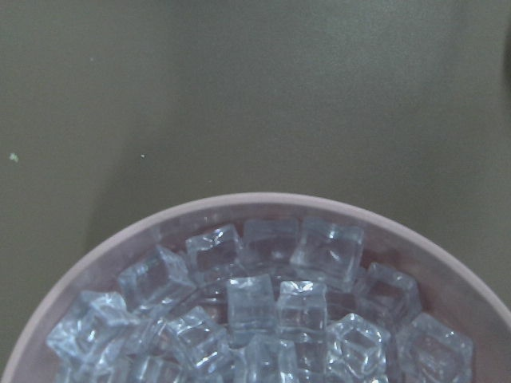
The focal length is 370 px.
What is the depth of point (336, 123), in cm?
21.6
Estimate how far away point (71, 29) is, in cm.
22.7
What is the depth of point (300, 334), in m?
0.168
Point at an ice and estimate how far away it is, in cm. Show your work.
Position in the image: (435, 353)
Endpoints: (398, 347), (472, 347)
Span in pixels = 472 - 398 = 74 px
Actual span ≈ 3.0 cm
Distance from the camera = focal length · actual span / span in pixels = 370 · 3.0 / 74 = 15.0 cm
